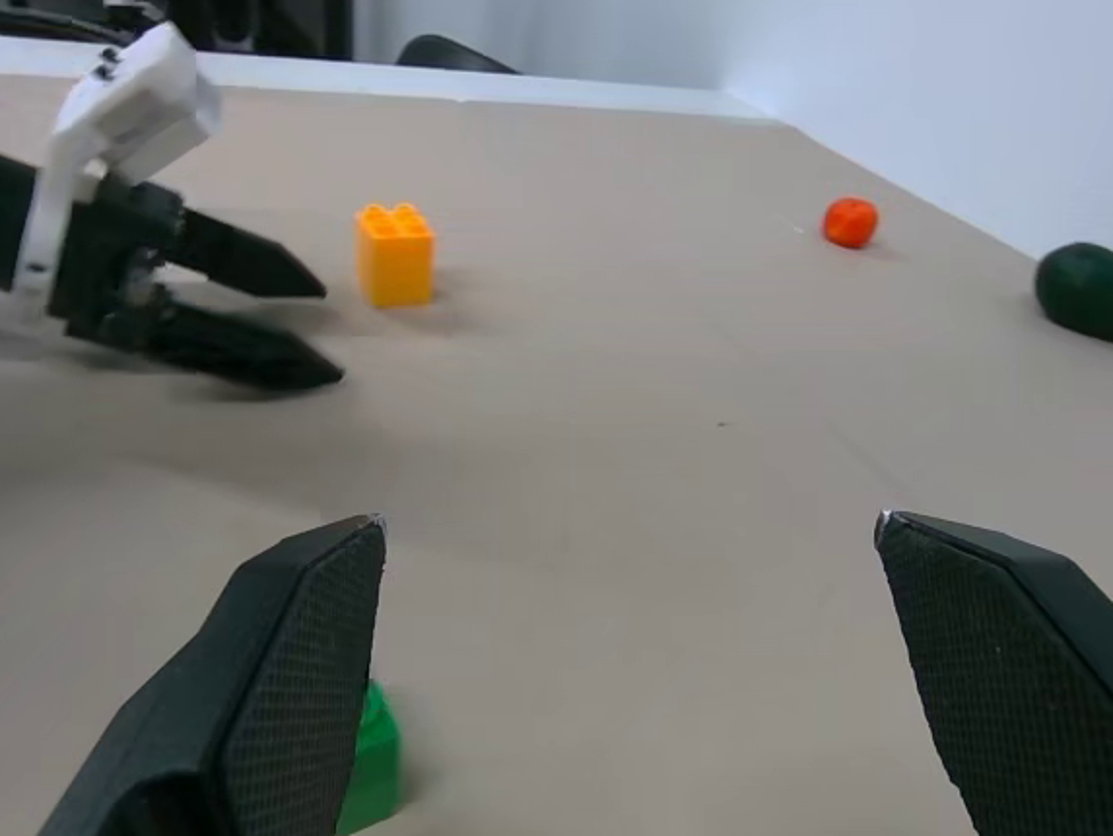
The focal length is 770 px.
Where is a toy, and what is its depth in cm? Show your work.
Pixel: (395, 238)
Opposite edges: (395, 209), (395, 306)
Apparent size = 306 − 209 = 97 px
True size ≈ 4.7 cm
Distance from the camera = focal length × true size ÷ apparent size = 770 × 4.7 ÷ 97 = 37.3 cm
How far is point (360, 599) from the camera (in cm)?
9.0
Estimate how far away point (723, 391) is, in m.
0.374
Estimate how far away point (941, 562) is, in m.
0.086
